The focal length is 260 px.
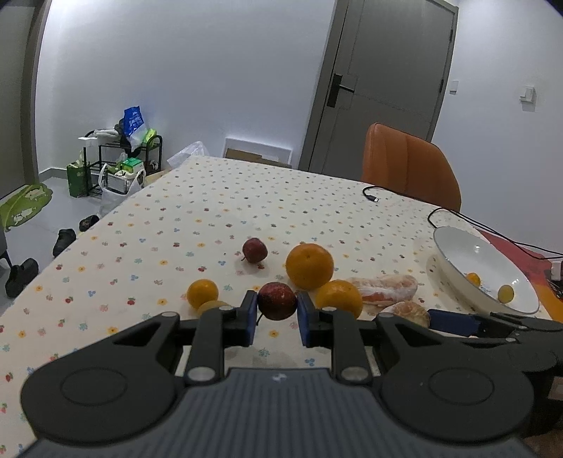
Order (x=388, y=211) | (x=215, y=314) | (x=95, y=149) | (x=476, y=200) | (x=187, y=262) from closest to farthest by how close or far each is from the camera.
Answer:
(x=215, y=314) < (x=187, y=262) < (x=388, y=211) < (x=476, y=200) < (x=95, y=149)

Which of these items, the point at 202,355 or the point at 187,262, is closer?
the point at 202,355

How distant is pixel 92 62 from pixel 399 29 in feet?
7.503

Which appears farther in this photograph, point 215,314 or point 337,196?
point 337,196

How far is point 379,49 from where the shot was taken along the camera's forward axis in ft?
4.269

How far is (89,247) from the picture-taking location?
213mm

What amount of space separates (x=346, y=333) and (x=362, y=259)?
0.230 meters

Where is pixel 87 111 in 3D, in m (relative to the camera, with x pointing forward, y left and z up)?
(1.523, 1.557, 1.009)

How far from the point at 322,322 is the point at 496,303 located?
0.243 m

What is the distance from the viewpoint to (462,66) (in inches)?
44.70

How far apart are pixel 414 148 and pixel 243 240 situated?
2.353 feet

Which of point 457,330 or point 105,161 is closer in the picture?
point 457,330

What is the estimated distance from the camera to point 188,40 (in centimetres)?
131.8

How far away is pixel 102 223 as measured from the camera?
0.250 meters

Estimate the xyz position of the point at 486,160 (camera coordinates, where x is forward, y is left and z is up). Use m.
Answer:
(1.001, -1.069, 0.390)

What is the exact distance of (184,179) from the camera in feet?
1.321

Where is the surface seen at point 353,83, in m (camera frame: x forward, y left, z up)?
(1.437, -0.476, 0.978)

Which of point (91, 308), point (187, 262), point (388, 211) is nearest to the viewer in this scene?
point (91, 308)

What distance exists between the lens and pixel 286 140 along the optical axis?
5.429 feet

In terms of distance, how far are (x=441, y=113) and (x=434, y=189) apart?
1.133 metres

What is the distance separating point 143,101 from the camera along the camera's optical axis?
4.980ft

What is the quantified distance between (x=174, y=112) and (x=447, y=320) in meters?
1.877

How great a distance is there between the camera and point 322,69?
1404 millimetres
